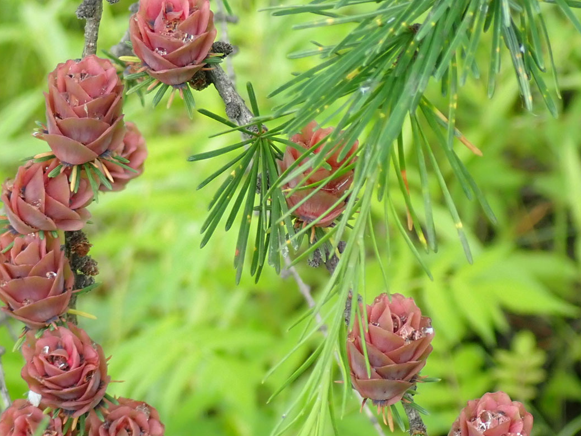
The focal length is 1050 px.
Q: What distance is the young larch cone at pixel column 388, row 348 from the camera at? Tell me briefly.
A: 20.7 cm or so.
Q: Confirm or deny: the young larch cone at pixel column 388, row 348 is wider than 3.3 cm. Answer yes or no.
A: No
